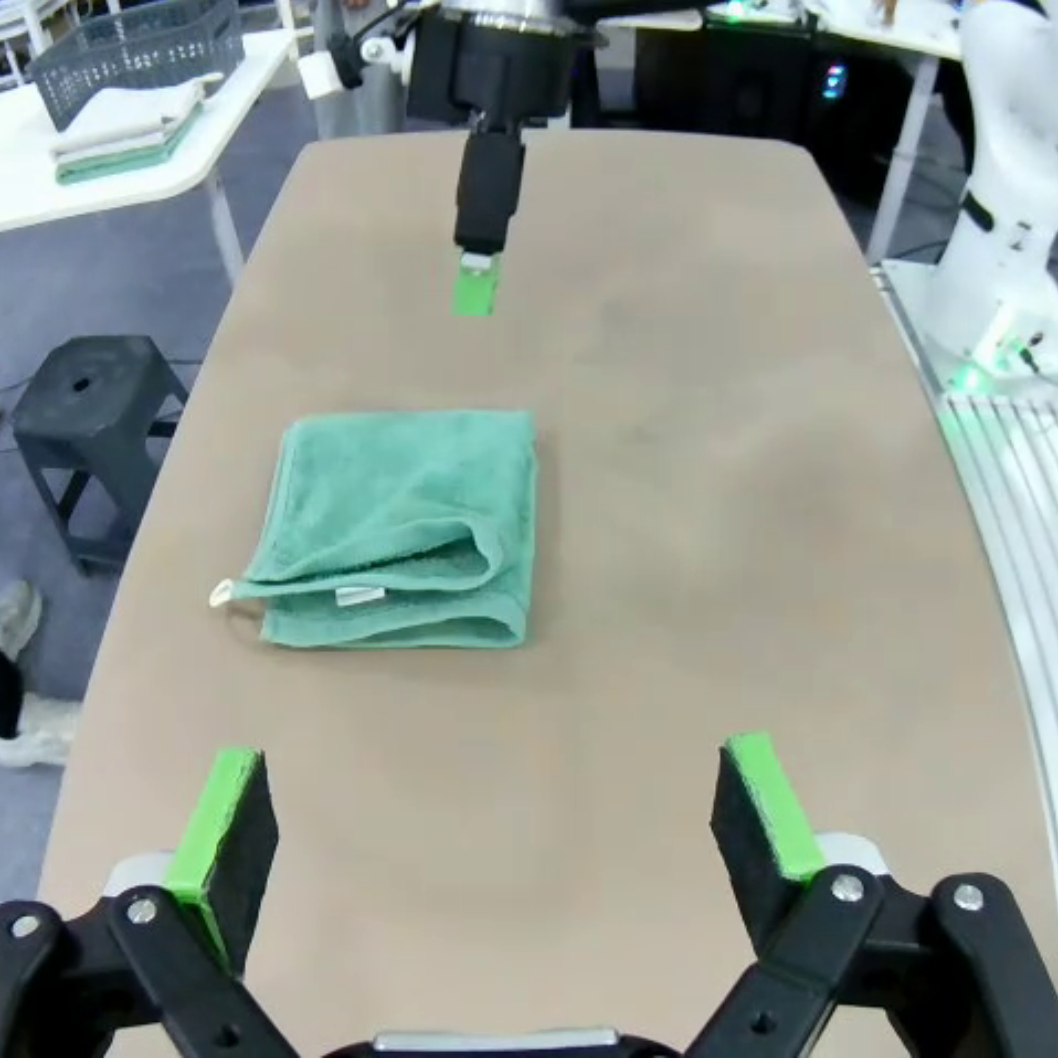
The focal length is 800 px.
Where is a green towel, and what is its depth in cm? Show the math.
Location: (398, 522)
Edge pixels: (266, 529), (533, 529)
Span in pixels = 533 - 266 = 267 px
Real span ~ 17.7 cm
Depth = focal length * real span / span in pixels = 800 * 17.7 / 267 = 53.0 cm
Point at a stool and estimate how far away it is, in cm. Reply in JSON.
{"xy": [85, 416], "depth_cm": 129.9}
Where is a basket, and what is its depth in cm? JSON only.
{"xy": [177, 40], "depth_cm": 91.0}
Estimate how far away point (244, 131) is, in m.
2.771
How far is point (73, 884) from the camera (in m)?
0.393
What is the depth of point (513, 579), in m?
0.492
